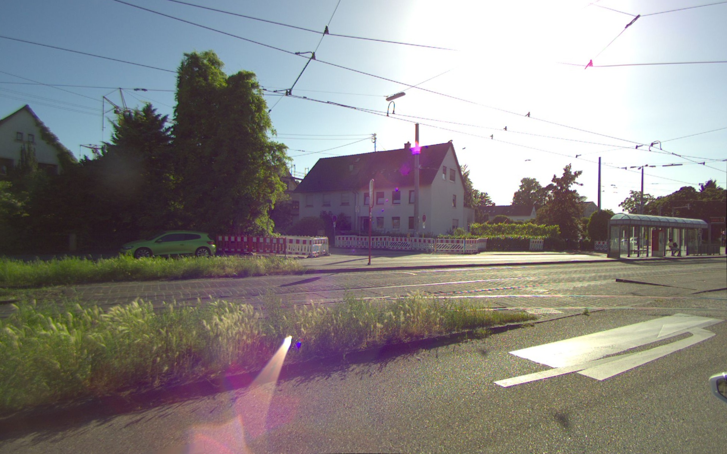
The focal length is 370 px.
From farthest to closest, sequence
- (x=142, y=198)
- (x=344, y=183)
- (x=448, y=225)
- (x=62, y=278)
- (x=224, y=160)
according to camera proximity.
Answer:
(x=344, y=183)
(x=448, y=225)
(x=224, y=160)
(x=142, y=198)
(x=62, y=278)

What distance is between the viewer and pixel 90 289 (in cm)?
853

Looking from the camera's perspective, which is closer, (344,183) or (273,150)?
(273,150)

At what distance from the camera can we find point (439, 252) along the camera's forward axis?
2487 cm

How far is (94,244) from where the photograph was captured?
20.3m

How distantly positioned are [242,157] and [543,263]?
17161 millimetres

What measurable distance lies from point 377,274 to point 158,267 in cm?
661

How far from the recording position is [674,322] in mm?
6199

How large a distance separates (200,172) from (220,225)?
12.0 feet

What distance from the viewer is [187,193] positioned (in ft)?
74.5

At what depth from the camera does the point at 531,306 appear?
731 cm

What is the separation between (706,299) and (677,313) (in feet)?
7.81

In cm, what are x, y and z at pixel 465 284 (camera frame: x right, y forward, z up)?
(272, 1021, -144)

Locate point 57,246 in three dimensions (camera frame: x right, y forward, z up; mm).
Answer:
(-16155, 19523, -821)

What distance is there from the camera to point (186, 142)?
76.0 feet

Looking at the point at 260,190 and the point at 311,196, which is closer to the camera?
the point at 260,190

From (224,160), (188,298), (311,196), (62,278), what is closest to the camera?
(188,298)

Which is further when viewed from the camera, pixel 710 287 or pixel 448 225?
pixel 448 225

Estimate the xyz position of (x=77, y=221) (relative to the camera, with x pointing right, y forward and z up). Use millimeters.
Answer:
(-15412, 19887, 395)

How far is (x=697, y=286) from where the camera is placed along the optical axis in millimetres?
10181

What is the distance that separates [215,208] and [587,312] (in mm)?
21169

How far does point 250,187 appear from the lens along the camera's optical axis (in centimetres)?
2240

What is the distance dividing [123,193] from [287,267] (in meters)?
13.6
